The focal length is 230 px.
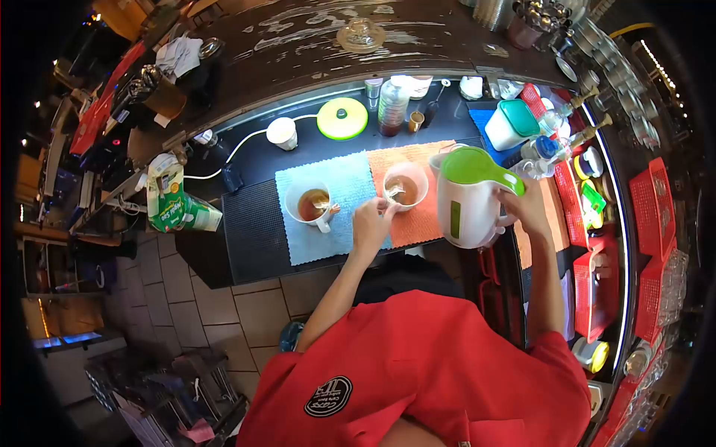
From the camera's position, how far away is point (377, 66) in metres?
0.35

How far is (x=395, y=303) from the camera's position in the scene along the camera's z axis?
14.50 inches

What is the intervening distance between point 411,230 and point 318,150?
0.37 meters

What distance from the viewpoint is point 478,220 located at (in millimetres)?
406

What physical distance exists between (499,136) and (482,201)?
0.41m

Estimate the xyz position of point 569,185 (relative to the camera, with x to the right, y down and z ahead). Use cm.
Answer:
(75.1, -14.8, 58.1)

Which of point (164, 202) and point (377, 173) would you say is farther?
point (377, 173)

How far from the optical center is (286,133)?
0.59 m

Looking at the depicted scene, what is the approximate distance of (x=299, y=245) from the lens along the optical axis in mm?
628

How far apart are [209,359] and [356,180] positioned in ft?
6.46

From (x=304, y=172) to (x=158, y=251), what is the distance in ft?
6.62

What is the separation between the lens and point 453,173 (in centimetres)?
36.5

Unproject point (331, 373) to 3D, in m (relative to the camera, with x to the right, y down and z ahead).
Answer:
(-0.042, 0.190, 0.248)

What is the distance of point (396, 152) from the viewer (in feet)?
2.16

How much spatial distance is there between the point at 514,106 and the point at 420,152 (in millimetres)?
358

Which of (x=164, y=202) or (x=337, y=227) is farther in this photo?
(x=337, y=227)

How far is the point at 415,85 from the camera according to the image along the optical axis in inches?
23.69

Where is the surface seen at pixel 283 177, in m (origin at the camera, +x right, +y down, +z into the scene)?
(-0.244, -0.146, 0.652)

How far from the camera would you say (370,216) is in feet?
1.47

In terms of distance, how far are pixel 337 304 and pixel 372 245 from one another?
5.22 inches

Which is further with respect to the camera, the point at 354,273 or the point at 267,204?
the point at 267,204
